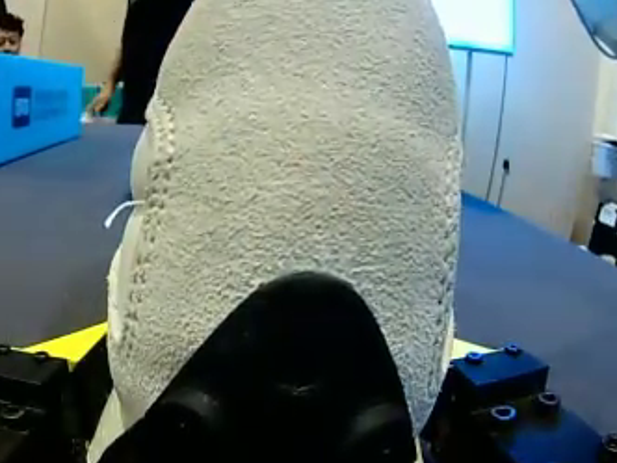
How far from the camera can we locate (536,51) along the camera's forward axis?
6.908 ft

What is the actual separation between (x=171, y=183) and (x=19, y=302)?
135 mm

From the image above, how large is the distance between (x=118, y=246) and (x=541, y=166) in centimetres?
275.6

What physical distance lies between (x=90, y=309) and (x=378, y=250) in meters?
0.14

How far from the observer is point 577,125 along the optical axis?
224.4cm

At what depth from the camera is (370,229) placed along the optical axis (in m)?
0.08

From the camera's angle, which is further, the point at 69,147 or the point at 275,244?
the point at 69,147

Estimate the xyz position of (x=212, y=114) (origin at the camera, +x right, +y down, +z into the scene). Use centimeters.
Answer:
(-2.0, -2.5, 7.9)

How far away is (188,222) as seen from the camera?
7.8 centimetres

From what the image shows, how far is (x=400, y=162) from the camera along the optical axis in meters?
0.08

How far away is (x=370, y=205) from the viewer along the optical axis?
81 mm

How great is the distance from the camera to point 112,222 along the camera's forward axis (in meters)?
0.27

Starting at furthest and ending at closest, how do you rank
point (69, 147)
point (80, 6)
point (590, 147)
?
1. point (590, 147)
2. point (80, 6)
3. point (69, 147)

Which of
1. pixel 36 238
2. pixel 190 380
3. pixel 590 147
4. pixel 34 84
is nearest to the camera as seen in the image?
pixel 190 380

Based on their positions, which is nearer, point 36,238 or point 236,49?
point 236,49

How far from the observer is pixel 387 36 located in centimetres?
8.3

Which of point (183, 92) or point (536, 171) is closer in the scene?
point (183, 92)

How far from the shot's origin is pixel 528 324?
0.643 feet

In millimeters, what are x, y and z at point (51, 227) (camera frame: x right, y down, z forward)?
(-182, 2, 237)

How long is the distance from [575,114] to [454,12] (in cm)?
149.3

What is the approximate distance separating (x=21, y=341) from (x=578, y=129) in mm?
3045

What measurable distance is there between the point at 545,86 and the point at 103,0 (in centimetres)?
304.3

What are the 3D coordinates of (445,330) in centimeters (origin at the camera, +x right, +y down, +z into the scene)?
(3.2, 2.4, 8.7)
